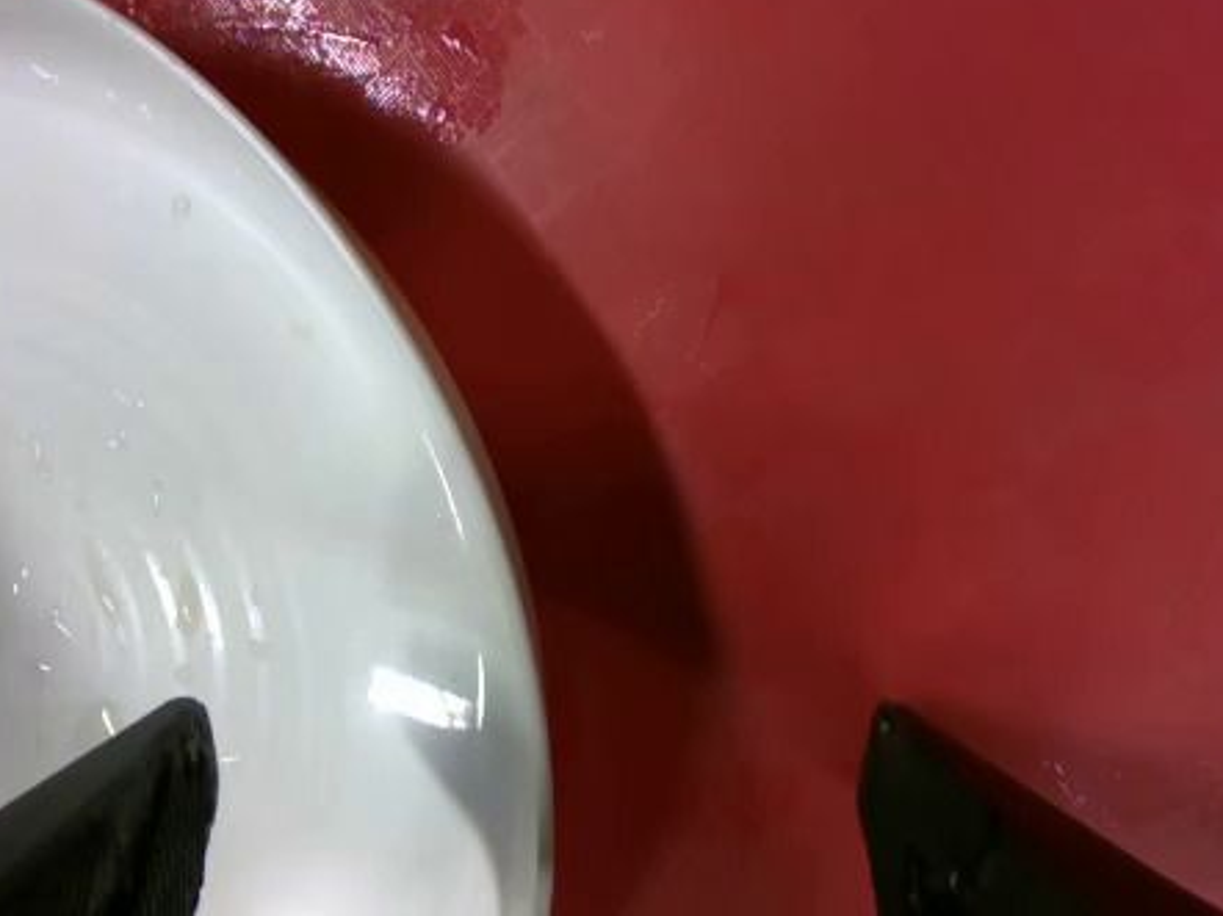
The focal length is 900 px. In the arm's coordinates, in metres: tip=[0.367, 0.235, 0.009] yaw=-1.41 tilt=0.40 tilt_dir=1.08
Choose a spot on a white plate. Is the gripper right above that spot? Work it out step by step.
White plate: at (23, 474)
Going straight down, the gripper lands at: (580, 673)
Error right in the image ≈ -0.075 m
Error up in the image ≈ 0.021 m
Image right, in the arm's axes = (cos(yaw), sin(yaw)) = (cos(-1.41), sin(-1.41)) = (0.160, -0.987)
Image up, in the arm's axes = (-sin(yaw), cos(yaw)) = (0.987, 0.160)
Move = error right * image right + error up * image up = -0.075 * (0.160, -0.987) + 0.021 * (0.987, 0.160) = (0.009, 0.077) m
Target = tip + move = (0.367, 0.235) + (0.009, 0.077) = (0.376, 0.312) m
Length of the move = sqrt(0.009^2 + 0.077^2) = 0.078 m
Lined up (within 0.02 m)? 0.078 >= 0.02, so no
